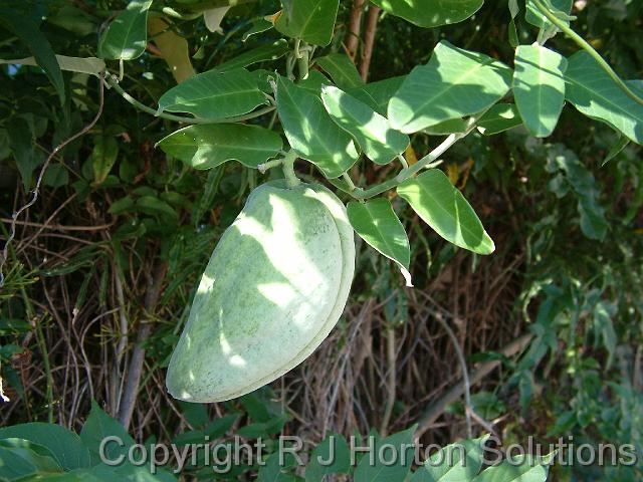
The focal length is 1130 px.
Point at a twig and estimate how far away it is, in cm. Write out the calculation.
Pixel: (141, 348)
Endpoints: (123, 425), (161, 262)
Size in pixels = √((161 - 123)² + (425 - 262)²) = 167 px
True size ≈ 11.0 cm
Depth = focal length · true size / size in pixels = 1130 · 11.0 / 167 = 74.4 cm
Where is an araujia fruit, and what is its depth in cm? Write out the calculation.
Pixel: (266, 293)
Endpoints: (196, 400), (331, 193)
Size in pixels = √((331 - 196)² + (400 - 193)²) = 247 px
True size ≈ 10.5 cm
Depth = focal length · true size / size in pixels = 1130 · 10.5 / 247 = 48.0 cm
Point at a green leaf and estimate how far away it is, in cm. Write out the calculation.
Pixel: (448, 88)
Endpoints: (389, 112), (505, 65)
Size in pixels = √((505 - 389)² + (112 - 65)²) = 125 px
True size ≈ 4.9 cm
Depth = focal length · true size / size in pixels = 1130 · 4.9 / 125 = 44.3 cm
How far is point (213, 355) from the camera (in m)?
0.479
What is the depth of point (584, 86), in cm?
46.5
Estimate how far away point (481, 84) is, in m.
0.445
